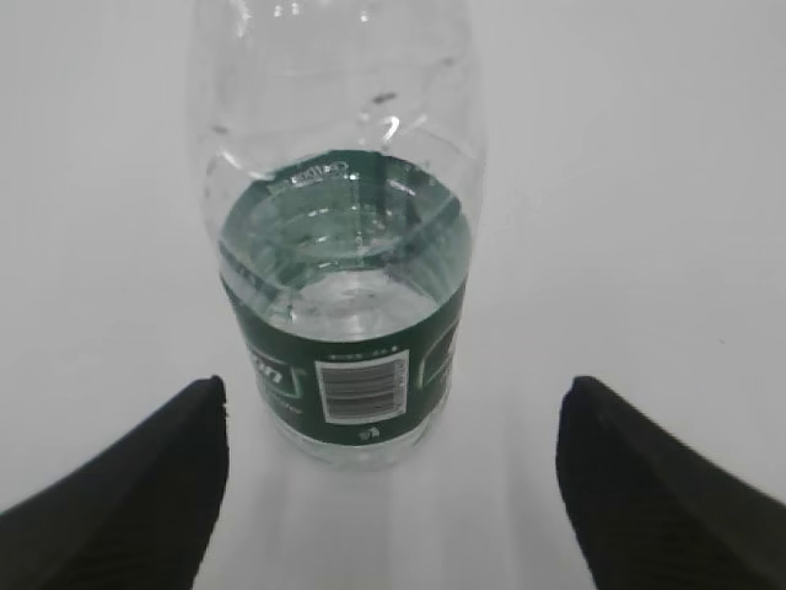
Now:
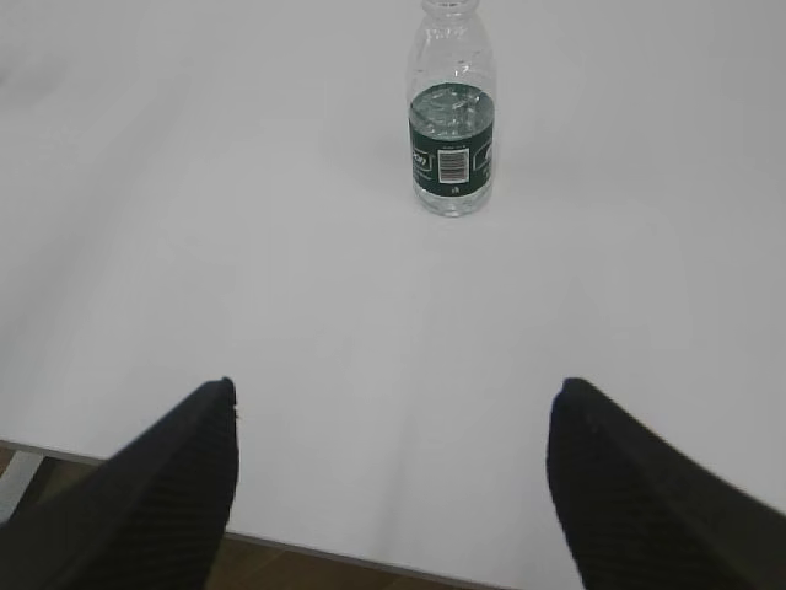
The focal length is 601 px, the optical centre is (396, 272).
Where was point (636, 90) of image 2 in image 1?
[671, 142]
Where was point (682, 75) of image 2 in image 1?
[736, 114]
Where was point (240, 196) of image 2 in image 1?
out of view
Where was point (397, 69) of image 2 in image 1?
[232, 112]
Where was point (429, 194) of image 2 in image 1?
[304, 438]
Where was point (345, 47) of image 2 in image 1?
[134, 72]
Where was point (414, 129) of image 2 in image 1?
[241, 305]
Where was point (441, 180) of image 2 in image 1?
[331, 417]
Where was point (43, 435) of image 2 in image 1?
out of view
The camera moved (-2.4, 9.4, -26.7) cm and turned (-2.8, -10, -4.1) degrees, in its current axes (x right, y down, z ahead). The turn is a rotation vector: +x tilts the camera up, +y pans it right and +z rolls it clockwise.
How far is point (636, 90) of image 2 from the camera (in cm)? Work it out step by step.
Match in image 1: (671, 142)
Lens distortion: small
Without the rotation = (671, 142) rotated by (2.8, 10, 4.1) degrees = (826, 122)
Shift in x = 826 − 636 = 190 px
Pixels from centre = 826 − 396 = 430 px
Depth = (focal length × move right − pixels from centre × move ahead) ÷ shift = (601 × (-2.4) − 430 × (-26.7)) ÷ 190 = (-1442.4 − (-11481)) ÷ 190 = 10038.6 ÷ 190 = 52.8 cm
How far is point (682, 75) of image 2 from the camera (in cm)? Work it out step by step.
Match in image 1: (736, 114)
Lens distortion: small
Without the rotation = (736, 114) rotated by (2.8, 10, 4.1) degrees = (912, 92)
Shift in x = 912 − 682 = 230 px
Pixels from centre = 912 − 396 = 516 px
Depth = (focal length × move right − pixels from centre × move ahead) ÷ shift = (601 × (-2.4) − 516 × (-26.7)) ÷ 230 = (-1442.4 − (-13777.2)) ÷ 230 = 12334.8 ÷ 230 = 53.6 cm
